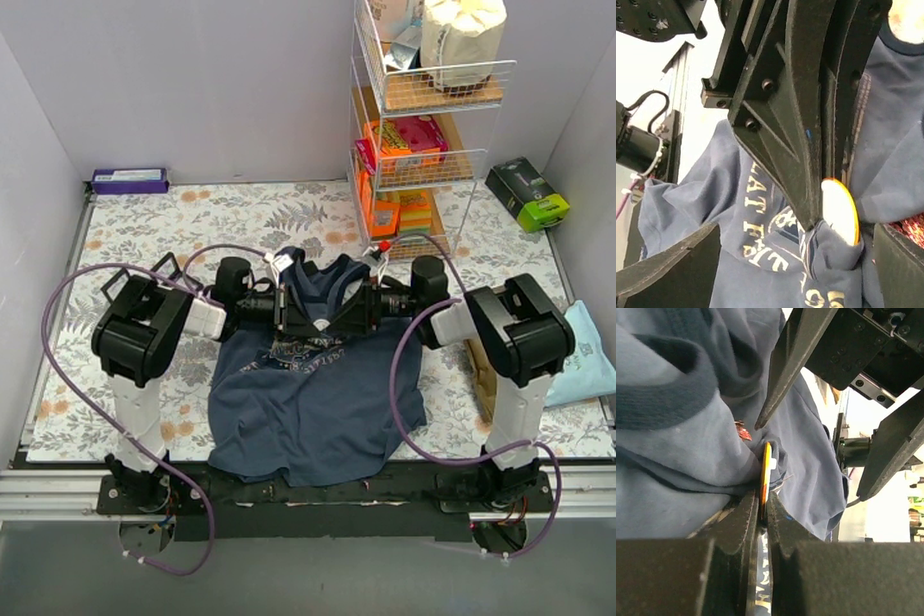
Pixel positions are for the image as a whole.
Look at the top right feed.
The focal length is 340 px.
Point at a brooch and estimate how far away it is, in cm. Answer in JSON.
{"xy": [838, 210], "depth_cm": 16.4}
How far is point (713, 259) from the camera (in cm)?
13.9
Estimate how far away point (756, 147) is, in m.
0.20
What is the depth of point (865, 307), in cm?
17.7
